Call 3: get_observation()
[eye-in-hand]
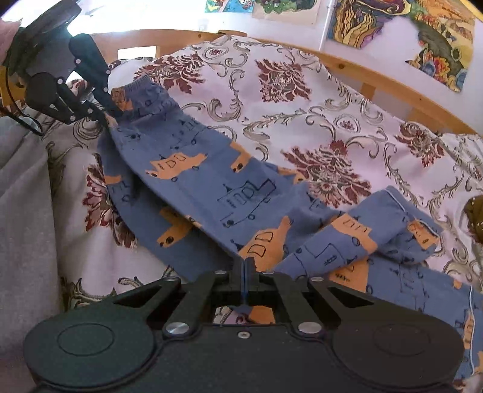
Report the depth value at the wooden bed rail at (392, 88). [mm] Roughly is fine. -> Estimated at 533 mm.
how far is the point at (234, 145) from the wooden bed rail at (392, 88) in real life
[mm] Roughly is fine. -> I'd say 618 mm.
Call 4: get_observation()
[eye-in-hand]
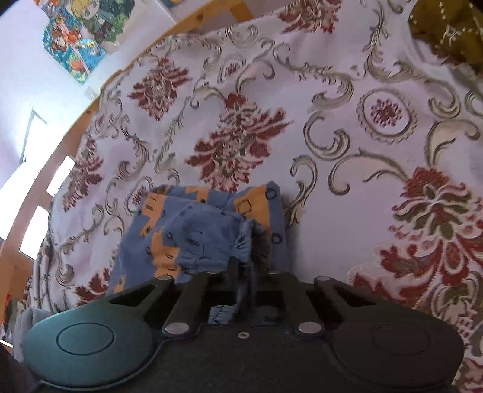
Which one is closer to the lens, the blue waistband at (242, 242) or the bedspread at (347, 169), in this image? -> The blue waistband sits closer.
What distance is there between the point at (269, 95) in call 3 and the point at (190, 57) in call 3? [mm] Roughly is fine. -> Around 214 mm.
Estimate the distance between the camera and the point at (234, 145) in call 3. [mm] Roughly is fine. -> I'd estimate 304 mm.
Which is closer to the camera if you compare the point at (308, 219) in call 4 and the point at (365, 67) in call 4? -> It looks like the point at (308, 219) in call 4 is nearer.
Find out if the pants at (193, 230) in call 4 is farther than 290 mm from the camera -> No.
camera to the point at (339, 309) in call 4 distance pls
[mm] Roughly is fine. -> The depth is 62 mm.
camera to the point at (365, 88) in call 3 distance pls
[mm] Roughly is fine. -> Close to 585 mm.
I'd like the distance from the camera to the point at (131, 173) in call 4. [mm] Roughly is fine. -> The depth is 414 mm.
